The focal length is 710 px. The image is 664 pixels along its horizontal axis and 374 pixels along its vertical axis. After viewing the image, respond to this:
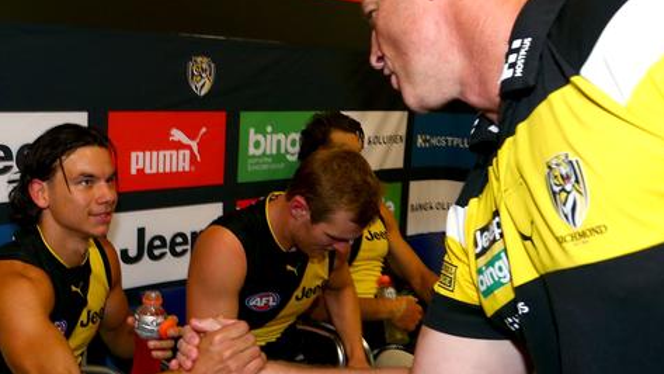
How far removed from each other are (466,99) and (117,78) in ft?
6.02

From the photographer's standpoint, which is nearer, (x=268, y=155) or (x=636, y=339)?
(x=636, y=339)

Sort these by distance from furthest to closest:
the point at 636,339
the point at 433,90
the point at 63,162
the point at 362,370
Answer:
the point at 63,162
the point at 362,370
the point at 433,90
the point at 636,339

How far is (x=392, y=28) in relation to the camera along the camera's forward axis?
1.03 meters

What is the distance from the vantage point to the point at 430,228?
157 inches

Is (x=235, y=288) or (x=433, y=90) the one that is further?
(x=235, y=288)

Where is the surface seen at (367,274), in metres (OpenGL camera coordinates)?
(0.16, -0.40, -3.28)

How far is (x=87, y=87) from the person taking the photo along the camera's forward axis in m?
2.50

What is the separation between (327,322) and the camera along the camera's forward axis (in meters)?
2.98

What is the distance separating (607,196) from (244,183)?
2.48 m

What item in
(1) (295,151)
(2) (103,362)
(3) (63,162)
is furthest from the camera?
(1) (295,151)

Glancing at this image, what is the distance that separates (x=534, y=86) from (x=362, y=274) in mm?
2523

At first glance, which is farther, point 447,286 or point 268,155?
point 268,155

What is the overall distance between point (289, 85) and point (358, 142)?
40cm

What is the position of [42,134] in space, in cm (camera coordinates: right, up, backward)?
(-94, 17, -231)

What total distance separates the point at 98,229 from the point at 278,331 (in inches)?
32.7

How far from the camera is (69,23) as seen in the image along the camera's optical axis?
2495 mm

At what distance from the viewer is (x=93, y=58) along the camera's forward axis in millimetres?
2485

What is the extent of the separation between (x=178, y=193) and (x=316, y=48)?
928 millimetres

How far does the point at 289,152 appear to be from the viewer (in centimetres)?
322

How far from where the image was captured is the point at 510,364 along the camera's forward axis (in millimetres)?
1112

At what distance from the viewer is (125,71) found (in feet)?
8.46

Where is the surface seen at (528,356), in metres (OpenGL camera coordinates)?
(0.31, -0.27, -1.12)
